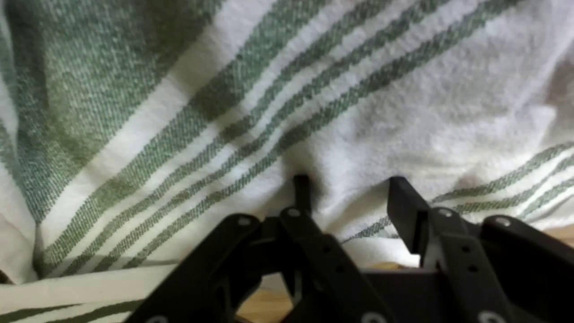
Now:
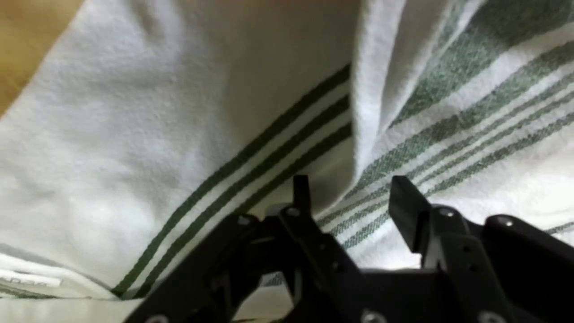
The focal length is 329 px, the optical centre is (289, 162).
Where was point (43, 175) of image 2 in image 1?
[137, 144]
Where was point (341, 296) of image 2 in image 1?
on the gripper
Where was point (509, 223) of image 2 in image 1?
on the gripper
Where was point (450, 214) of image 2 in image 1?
on the gripper
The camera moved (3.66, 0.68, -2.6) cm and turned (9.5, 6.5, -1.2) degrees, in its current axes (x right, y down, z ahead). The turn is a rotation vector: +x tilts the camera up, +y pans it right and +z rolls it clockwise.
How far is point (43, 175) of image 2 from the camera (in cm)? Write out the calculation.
Match in image 1: (137, 144)
Lens distortion: small
Without the rotation = (137, 144) rotated by (-9.5, -6.5, 1.2) degrees = (88, 196)
Disparity in x = 88 - 43 = 45 px
Pixels from centre = 88 - 289 = -201 px
Depth = (focal length * move right - pixels from centre * move ahead) / disparity = (329 * 3.66 - (-201) * (-2.6)) / 45 = (1204.14 - 522.6) / 45 = 681.54 / 45 = 15.1 cm
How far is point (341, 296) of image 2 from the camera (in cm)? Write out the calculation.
Match in image 1: it moves with the camera, so can't triangulate
Estimated depth ≈ 7.5 cm
